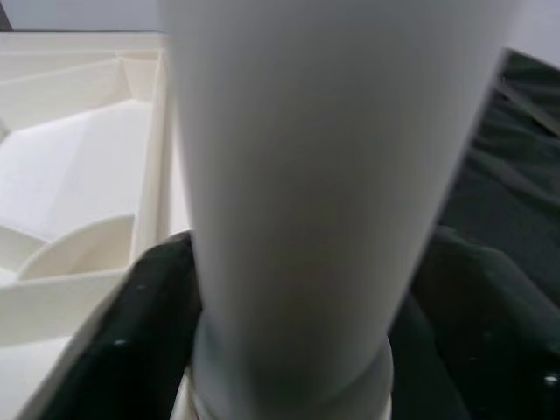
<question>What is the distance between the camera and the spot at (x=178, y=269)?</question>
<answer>I'd say 65 mm.</answer>
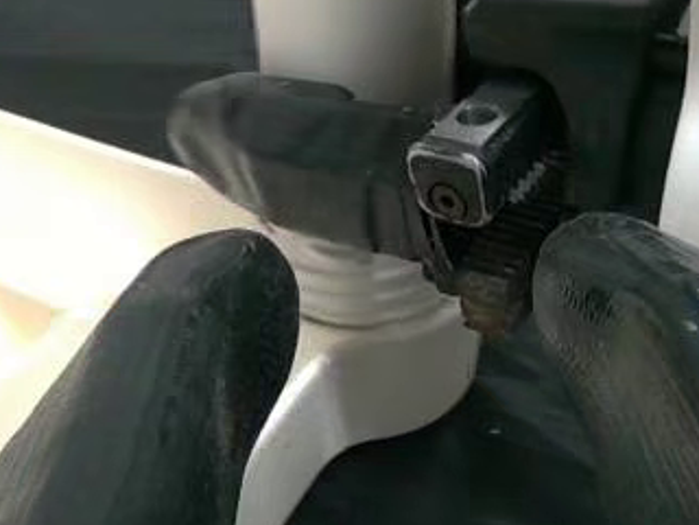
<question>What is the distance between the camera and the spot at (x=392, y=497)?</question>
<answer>I'd say 189 mm.</answer>
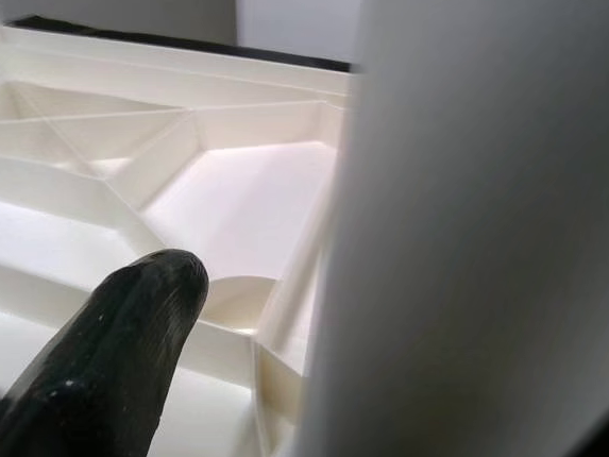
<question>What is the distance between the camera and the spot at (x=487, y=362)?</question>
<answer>I'd say 62 mm.</answer>
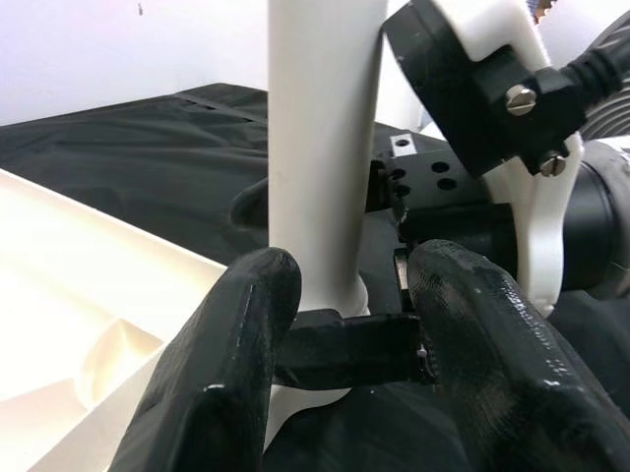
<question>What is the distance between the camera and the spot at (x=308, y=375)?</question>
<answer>I'd say 111 mm.</answer>
